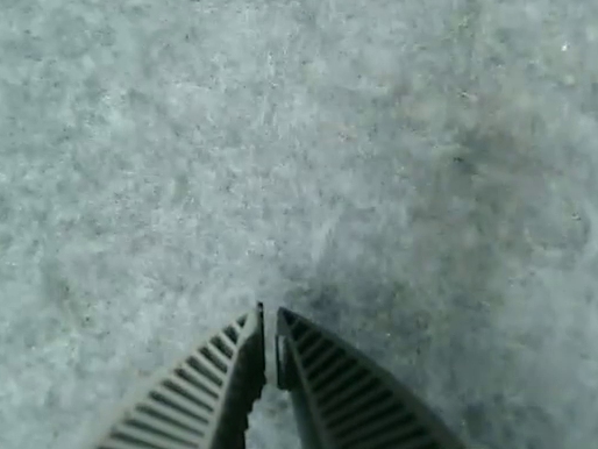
1. Quick one: depth of point <363, 104>? A rough figure will do.
174 mm
2. how far is point <43, 264> from point <299, 228> in real life
A rough figure will do.
81 mm
3. Checking: how far is point <227, 28> from my camera right now? A rough figure will do.
180 mm
4. I'm checking: point <341, 230> further than 100 mm from the camera? Reply YES or NO.
YES
5. Determine whether point <43, 264> is located at a distance greater than 110 mm from the camera. Reply YES or NO.
YES
6. Is the separation between point <148, 135> and the camera under 110 mm? Reply YES or NO.
NO
7. Distance of point <299, 228> from the lens? A rough figure will do.
169 mm
